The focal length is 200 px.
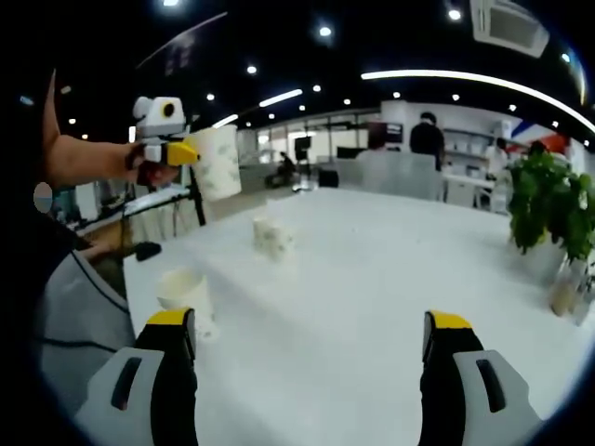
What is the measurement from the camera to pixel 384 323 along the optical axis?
9.60 inches

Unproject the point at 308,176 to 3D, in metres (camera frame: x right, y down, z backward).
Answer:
(0.025, -1.457, -5.625)

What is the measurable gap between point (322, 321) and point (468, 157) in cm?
514.3

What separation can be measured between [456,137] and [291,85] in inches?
161.47

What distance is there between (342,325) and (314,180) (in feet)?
18.435

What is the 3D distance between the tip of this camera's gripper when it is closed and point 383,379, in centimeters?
14.4

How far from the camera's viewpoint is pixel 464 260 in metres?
0.362

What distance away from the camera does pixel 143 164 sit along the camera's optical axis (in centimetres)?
22.2

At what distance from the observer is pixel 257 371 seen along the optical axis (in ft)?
0.597

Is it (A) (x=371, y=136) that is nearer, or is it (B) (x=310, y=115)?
(A) (x=371, y=136)

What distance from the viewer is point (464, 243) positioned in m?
0.436

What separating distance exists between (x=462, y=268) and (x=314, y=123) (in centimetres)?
610.6

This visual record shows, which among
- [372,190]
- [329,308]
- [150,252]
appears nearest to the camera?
[329,308]

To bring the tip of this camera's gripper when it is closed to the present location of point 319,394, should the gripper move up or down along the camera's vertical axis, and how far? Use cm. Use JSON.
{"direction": "down", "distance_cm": 12.5}

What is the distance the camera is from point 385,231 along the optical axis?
1.843 feet

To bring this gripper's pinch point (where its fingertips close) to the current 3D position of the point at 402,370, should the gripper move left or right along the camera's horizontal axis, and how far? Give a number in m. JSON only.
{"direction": "right", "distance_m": 0.100}

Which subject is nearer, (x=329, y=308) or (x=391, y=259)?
(x=329, y=308)

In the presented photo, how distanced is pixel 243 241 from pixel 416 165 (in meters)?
0.986

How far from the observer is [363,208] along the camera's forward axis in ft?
2.661

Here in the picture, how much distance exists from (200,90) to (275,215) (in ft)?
14.217

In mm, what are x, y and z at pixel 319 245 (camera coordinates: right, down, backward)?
(31, 51, -503)

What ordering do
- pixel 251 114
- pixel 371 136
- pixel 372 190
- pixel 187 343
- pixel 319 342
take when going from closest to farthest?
pixel 187 343 < pixel 319 342 < pixel 372 190 < pixel 371 136 < pixel 251 114

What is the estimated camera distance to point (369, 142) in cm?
273.1

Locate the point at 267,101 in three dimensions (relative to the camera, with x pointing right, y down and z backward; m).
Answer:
(-1.001, -3.111, -4.151)

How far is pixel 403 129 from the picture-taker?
2607mm

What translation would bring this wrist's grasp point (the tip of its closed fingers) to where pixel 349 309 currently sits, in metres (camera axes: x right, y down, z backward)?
(0.053, 0.075, -0.154)

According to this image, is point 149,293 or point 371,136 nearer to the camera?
point 149,293
